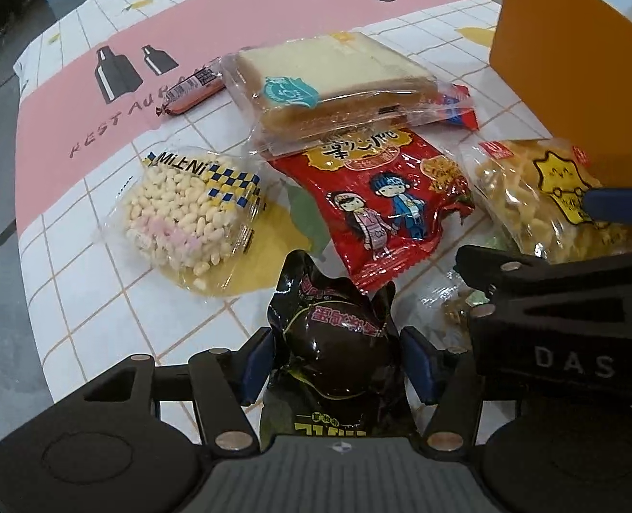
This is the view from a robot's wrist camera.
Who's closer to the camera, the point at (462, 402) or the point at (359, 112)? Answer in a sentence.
Between the point at (462, 402) and the point at (359, 112), the one closer to the camera is the point at (462, 402).
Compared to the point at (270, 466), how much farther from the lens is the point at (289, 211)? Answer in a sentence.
Taking the point at (270, 466) as the reference, the point at (289, 211) is farther away by 14.5 cm.
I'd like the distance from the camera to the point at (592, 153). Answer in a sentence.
Relative to the camera, the point at (592, 153) sits at a depth of 17.8 cm.
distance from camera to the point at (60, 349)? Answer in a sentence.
The photo places the point at (60, 349) at a depth of 17.4 cm.
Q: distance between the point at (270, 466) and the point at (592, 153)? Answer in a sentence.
Measured in 3D, the distance from the point at (270, 466) to the point at (592, 153) is 24.9 cm.
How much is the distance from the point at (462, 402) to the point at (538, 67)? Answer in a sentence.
The actual distance between the point at (462, 402) and the point at (538, 67) is close to 25.0 cm.
